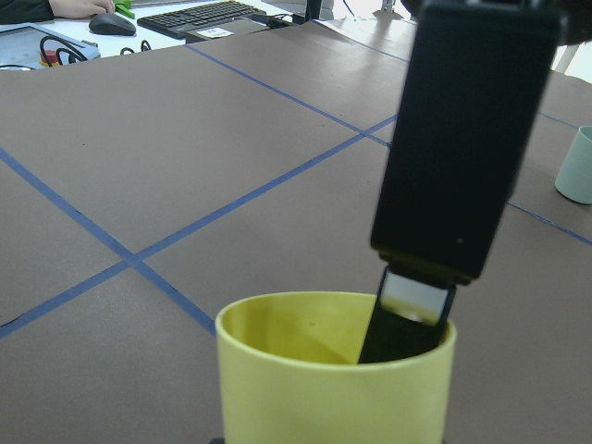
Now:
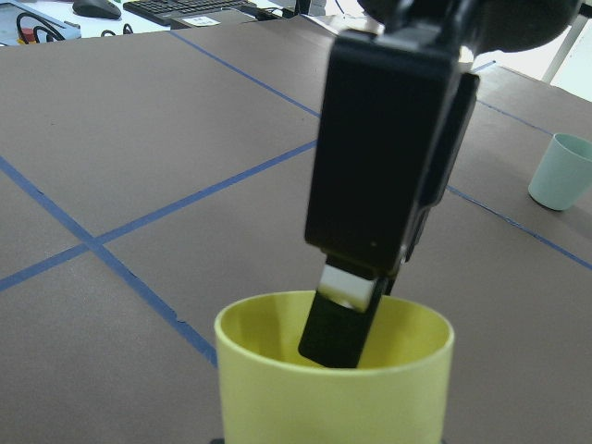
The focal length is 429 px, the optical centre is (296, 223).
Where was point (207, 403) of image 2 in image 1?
hidden
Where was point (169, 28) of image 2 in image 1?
[184, 41]
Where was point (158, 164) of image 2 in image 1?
[188, 178]
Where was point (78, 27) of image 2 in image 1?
[95, 45]
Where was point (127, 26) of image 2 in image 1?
[144, 42]
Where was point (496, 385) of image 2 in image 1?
[539, 384]
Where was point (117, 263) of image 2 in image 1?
[158, 278]
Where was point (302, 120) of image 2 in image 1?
[324, 127]
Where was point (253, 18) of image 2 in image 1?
[265, 26]
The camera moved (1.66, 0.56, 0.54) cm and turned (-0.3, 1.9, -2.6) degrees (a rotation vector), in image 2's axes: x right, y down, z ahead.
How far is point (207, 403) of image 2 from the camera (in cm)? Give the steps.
Same point in image 1: hidden, so can't triangulate
Estimated depth ≈ 27.5 cm
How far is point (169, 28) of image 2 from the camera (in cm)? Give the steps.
Same point in image 1: (184, 41)
Lens distortion: small
With the camera's turn undone = (184, 41) rotated by (0.3, -1.9, 2.6) degrees = (177, 31)
Disparity in x = 177 − 169 = 8 px, too small to triangulate
Estimated depth ≈ 97.1 cm
